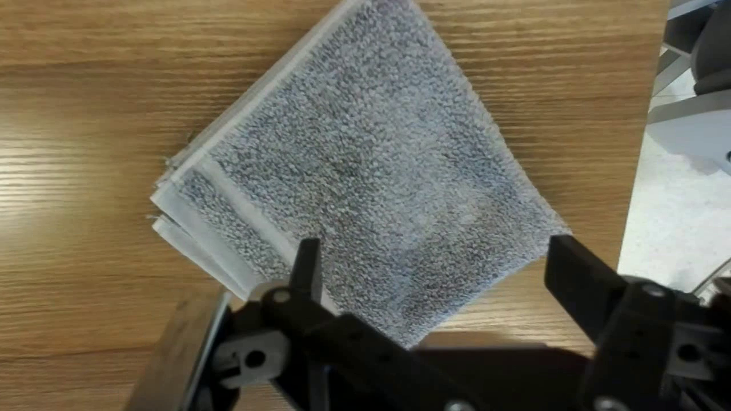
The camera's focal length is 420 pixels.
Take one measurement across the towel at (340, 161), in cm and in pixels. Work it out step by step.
Physical span: about 18.1 cm
Endpoints: (262, 78), (470, 300)
Span in the image = sqrt((470 - 262)^2 + (300 - 78)^2) = 304 px
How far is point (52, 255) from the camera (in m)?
0.269
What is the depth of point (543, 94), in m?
0.228
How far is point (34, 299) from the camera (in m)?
0.282
